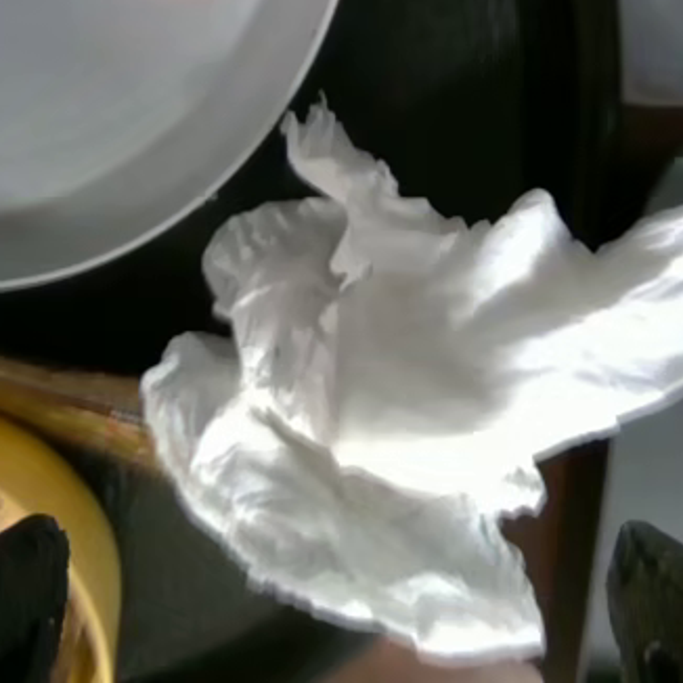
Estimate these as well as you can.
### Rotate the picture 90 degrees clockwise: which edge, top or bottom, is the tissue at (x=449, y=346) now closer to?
bottom

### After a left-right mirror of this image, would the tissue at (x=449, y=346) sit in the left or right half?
left

